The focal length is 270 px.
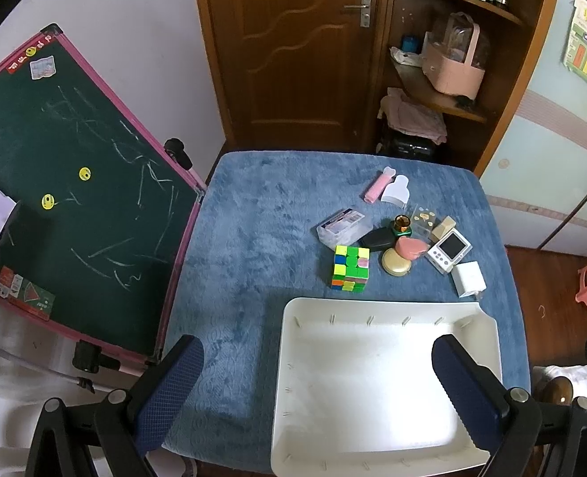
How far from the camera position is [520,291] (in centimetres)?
102.7

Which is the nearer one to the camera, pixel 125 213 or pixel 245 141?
pixel 125 213

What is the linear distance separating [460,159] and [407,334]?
2.797ft

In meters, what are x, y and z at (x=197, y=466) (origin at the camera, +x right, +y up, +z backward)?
(-0.394, -0.859, -0.729)

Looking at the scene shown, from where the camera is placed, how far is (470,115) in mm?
707

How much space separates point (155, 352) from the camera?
1.721ft

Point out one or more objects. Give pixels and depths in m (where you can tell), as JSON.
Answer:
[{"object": "clear box", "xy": [343, 226]}, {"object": "gold round compact", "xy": [397, 262], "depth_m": 0.438}, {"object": "black pouch", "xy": [375, 238], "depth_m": 0.461}, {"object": "colourful puzzle cube", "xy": [351, 267], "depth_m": 0.399}, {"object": "white tray", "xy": [385, 313], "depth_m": 0.358}, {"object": "white charger", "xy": [469, 278], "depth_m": 0.397}]

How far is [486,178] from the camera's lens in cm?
85.3

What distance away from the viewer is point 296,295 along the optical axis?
0.434m

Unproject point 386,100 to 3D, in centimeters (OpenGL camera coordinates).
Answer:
(43.0, 67.4, -114.3)

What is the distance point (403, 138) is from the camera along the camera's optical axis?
1.052 metres

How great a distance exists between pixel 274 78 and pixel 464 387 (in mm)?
1490

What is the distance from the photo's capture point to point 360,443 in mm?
296

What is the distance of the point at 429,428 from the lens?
0.965ft

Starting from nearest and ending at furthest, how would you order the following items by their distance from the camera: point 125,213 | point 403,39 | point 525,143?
point 125,213 → point 525,143 → point 403,39

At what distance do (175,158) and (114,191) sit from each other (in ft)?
0.694

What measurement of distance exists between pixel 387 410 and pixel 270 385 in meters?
0.175

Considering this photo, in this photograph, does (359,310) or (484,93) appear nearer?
(359,310)
